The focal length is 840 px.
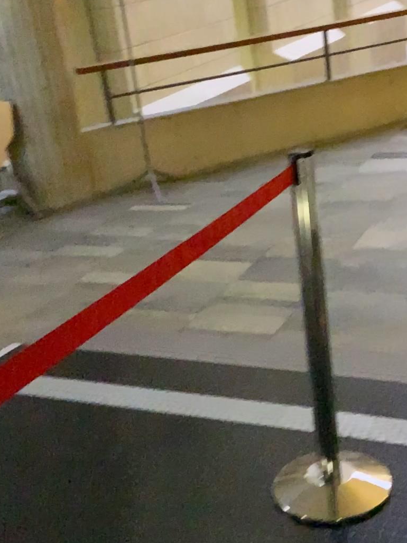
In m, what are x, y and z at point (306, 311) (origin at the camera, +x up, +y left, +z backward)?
(-0.11, -0.28, -2.28)

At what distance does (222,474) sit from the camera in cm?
265

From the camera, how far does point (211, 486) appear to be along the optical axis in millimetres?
2595

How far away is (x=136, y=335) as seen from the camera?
12.2 feet

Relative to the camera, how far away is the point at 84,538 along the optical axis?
2428mm

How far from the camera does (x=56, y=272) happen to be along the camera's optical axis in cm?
472

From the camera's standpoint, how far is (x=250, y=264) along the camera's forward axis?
4503mm

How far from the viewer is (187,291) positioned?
4257 millimetres

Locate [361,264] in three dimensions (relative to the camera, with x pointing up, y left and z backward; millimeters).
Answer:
(35, -798, -4217)

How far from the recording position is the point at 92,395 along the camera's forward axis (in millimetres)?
3297

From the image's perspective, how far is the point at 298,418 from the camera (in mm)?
2961
